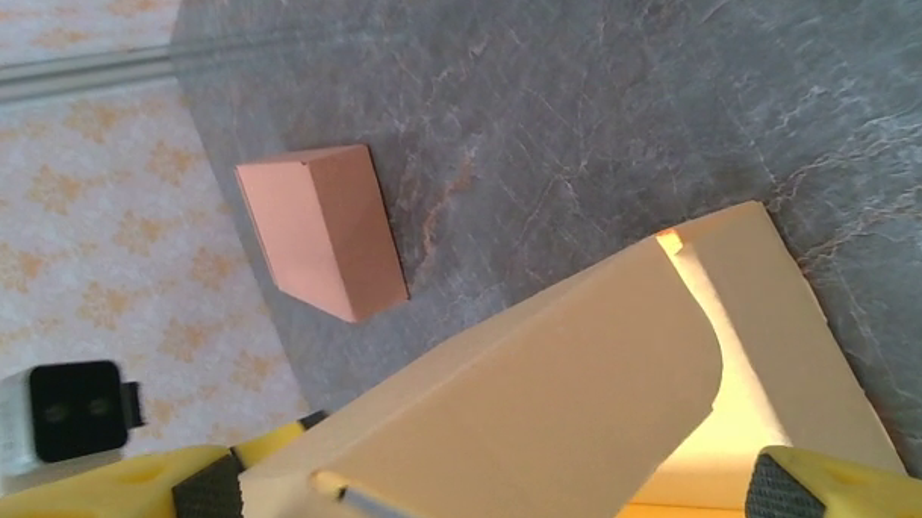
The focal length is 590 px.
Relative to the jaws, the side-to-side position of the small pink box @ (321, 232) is four inches to the left.
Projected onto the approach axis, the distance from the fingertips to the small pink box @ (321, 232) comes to ten inches.
